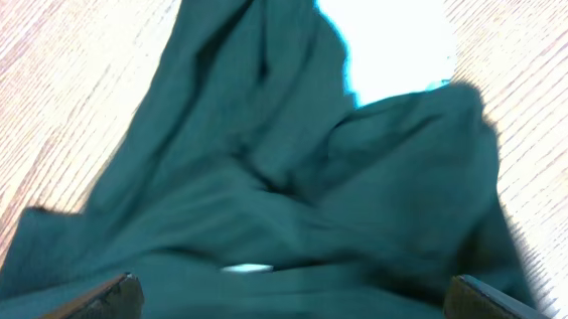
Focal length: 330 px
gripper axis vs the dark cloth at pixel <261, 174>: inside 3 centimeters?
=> no
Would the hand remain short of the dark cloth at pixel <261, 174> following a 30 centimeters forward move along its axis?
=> no
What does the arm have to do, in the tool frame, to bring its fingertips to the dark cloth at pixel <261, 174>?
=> 3.1 centimeters left, 5.9 centimeters down, 20.6 centimeters forward
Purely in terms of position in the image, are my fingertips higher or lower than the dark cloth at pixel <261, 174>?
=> lower
